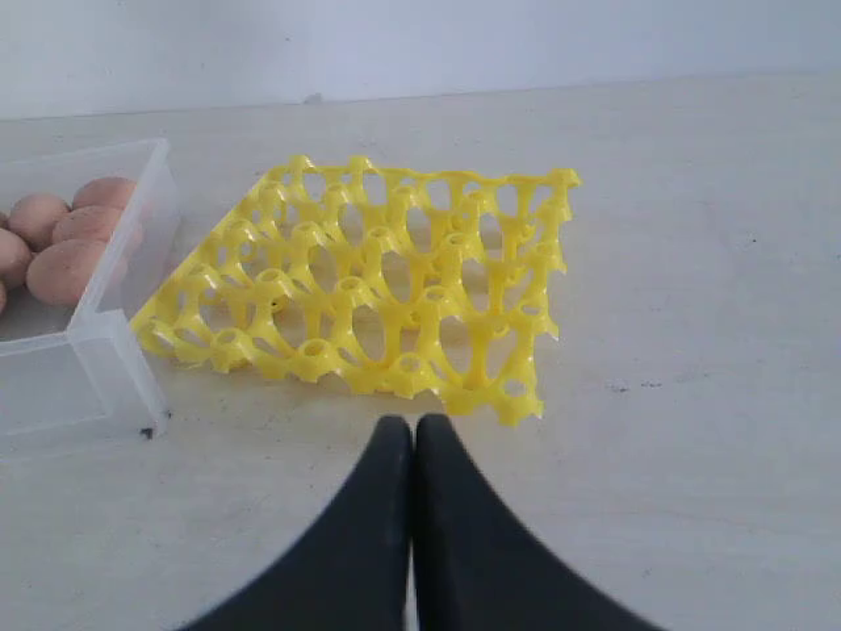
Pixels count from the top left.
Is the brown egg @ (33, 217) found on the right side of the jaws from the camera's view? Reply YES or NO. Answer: NO.
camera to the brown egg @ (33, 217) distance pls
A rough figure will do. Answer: 46 cm or so.
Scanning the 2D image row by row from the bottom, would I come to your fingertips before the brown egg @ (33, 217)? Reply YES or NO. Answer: YES.
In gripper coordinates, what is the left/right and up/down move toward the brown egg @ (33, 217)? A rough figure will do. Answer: Move the gripper 27 cm left and 4 cm down.
